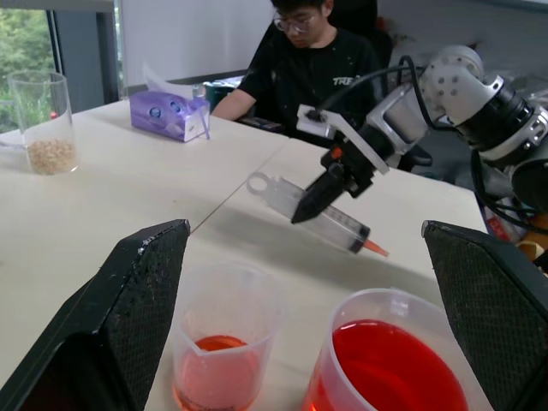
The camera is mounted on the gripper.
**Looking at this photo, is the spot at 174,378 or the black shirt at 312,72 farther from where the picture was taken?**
black shirt at 312,72

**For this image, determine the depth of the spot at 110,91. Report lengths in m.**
0.976

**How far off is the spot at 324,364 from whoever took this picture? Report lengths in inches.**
7.2

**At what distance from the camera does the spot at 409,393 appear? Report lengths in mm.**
217

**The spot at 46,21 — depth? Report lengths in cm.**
98.5

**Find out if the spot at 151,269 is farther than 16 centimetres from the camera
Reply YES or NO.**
NO.

